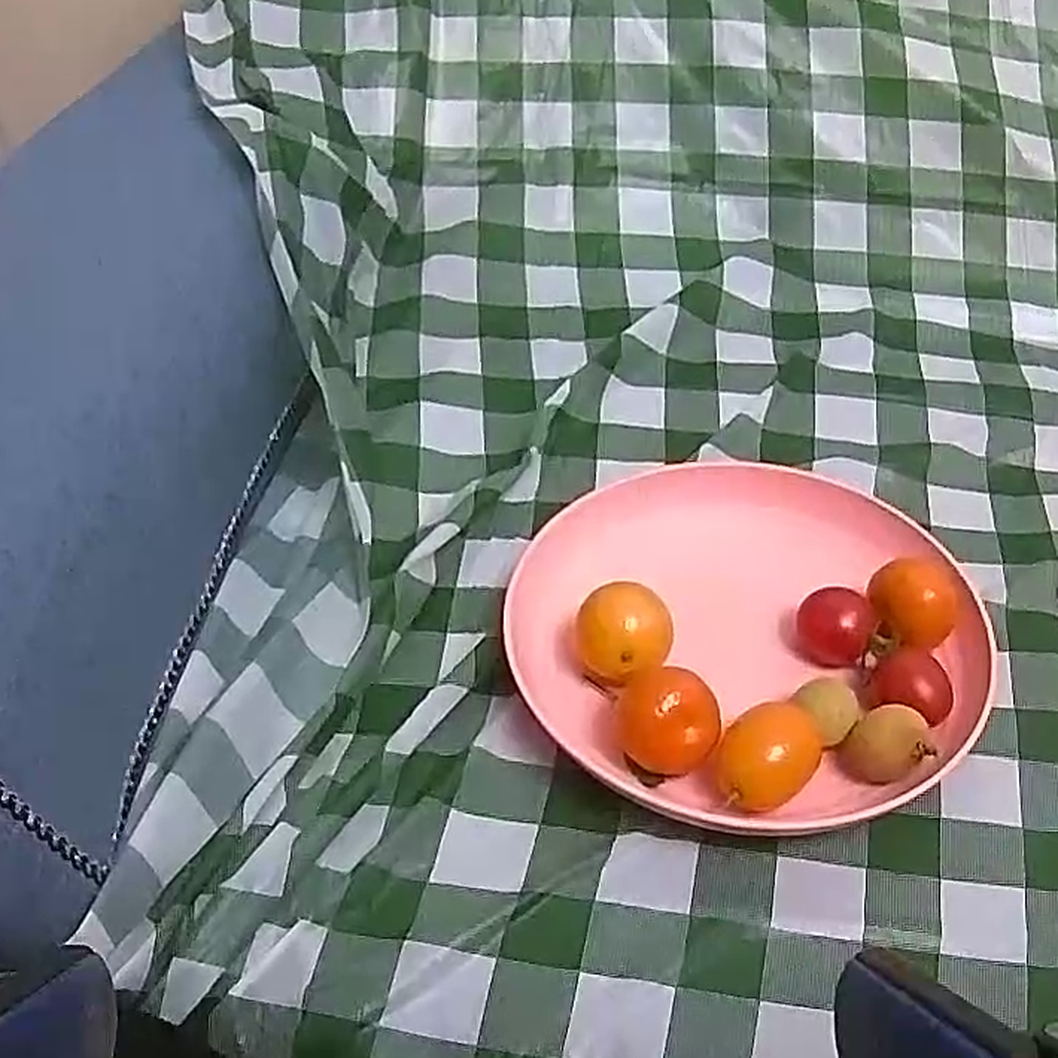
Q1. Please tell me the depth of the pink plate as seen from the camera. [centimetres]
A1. approx. 47.9 cm

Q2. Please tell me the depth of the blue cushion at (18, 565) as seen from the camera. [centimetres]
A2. approx. 32.7 cm

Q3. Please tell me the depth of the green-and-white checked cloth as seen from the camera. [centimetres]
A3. approx. 57.3 cm

